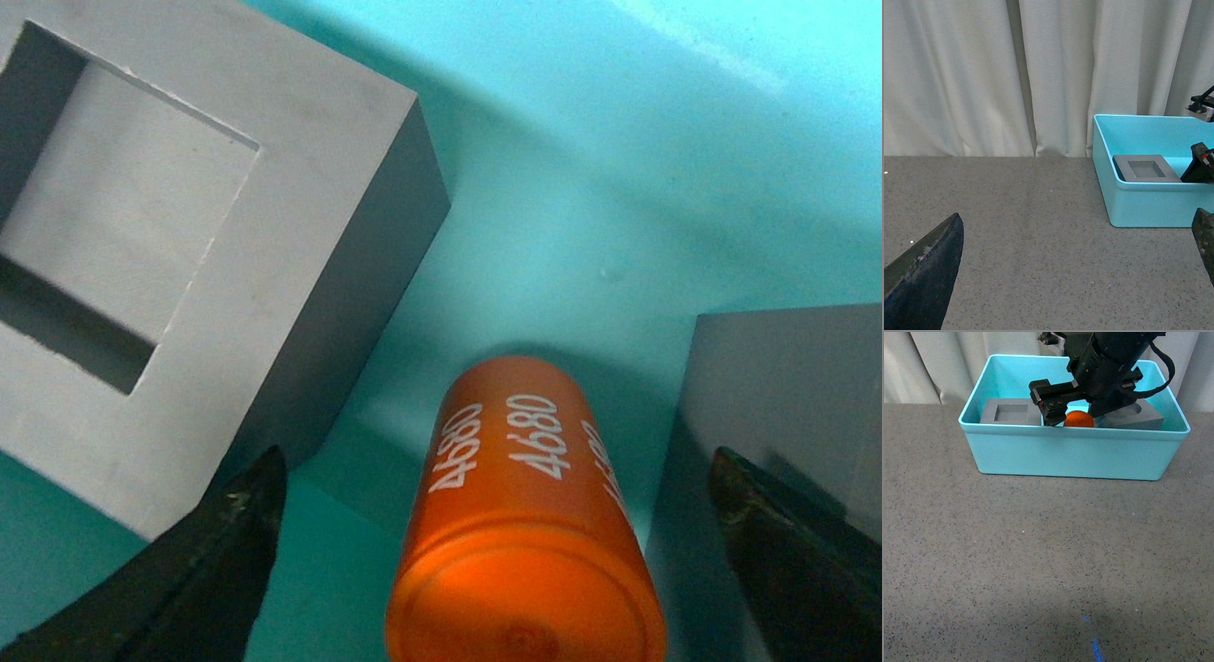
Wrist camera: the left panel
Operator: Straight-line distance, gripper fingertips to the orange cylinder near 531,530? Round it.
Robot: 2 cm.
